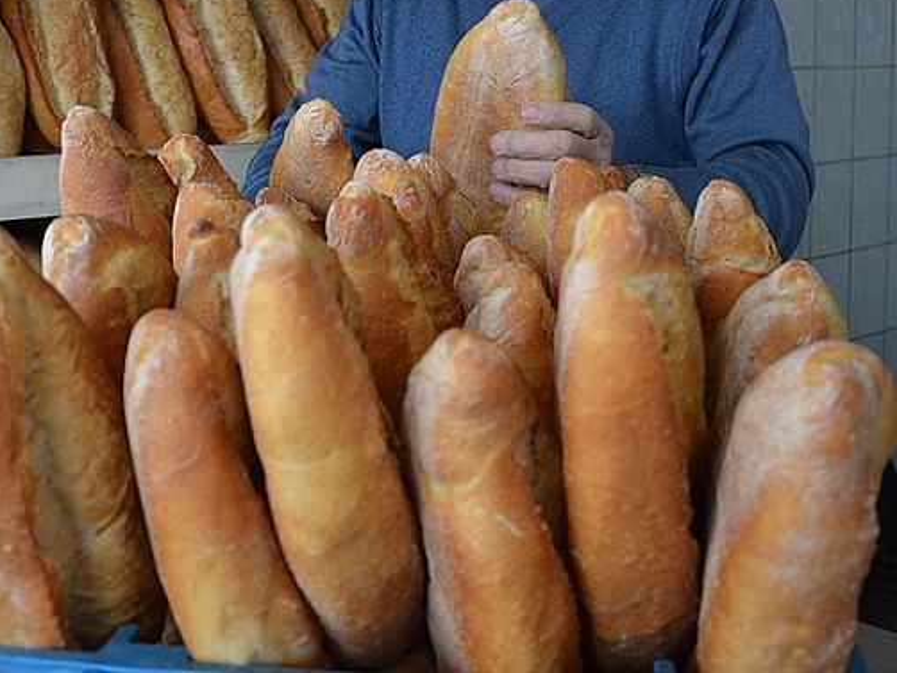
width across the crusty bread loaf at pixel [628, 431]:
9 centimeters
